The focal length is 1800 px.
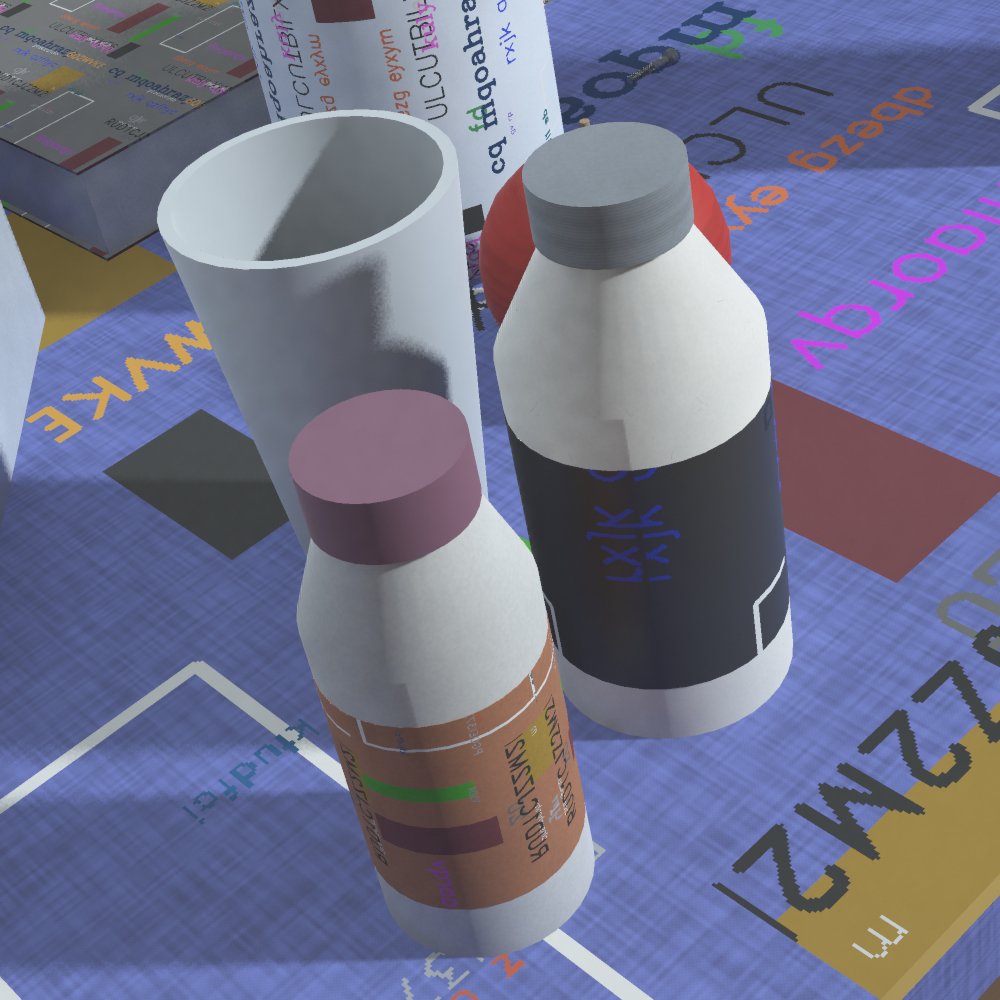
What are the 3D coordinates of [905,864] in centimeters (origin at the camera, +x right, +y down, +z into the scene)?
(7.8, 7.0, 34.7)

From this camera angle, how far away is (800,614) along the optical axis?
0.404 metres

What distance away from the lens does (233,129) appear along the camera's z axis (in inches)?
23.41

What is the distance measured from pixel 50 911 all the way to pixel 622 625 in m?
0.132

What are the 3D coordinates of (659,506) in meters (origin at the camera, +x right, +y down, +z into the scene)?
(0.030, 0.001, 0.341)

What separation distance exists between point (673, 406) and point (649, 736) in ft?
0.285

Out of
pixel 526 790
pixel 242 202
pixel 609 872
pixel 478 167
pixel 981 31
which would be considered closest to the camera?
pixel 526 790

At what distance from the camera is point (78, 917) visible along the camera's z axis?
0.370m

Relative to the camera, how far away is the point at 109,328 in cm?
54.6

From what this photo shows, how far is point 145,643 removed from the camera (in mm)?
432

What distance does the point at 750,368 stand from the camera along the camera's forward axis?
33.5cm

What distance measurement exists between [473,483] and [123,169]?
0.316 metres

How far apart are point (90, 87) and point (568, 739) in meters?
0.358

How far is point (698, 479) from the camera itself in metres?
0.339

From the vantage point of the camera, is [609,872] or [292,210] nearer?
[609,872]

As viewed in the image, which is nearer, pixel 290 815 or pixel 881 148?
pixel 290 815

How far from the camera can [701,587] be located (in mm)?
355

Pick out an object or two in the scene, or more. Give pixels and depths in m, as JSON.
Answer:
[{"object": "bottle", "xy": [438, 678], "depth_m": 0.299}, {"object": "bolt", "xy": [666, 59], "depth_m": 0.614}]
